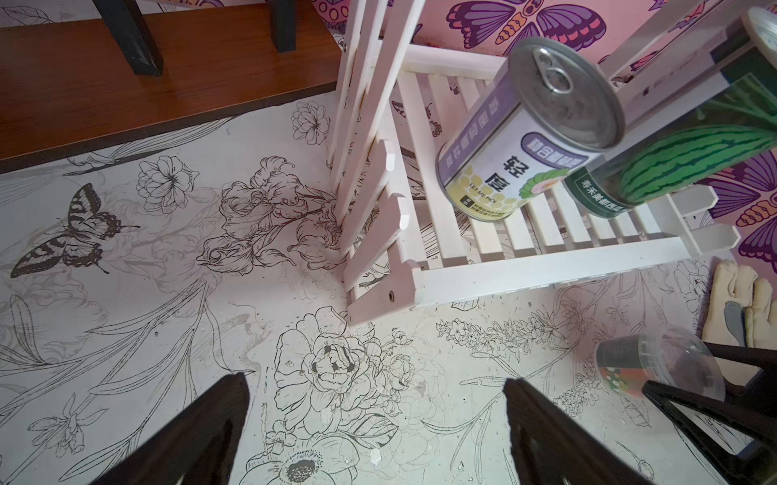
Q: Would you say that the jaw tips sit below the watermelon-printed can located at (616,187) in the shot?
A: Yes
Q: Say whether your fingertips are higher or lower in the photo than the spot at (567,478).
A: Higher
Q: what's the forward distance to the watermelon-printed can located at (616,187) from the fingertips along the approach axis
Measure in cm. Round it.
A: 15 centimetres
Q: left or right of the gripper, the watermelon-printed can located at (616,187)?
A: Right
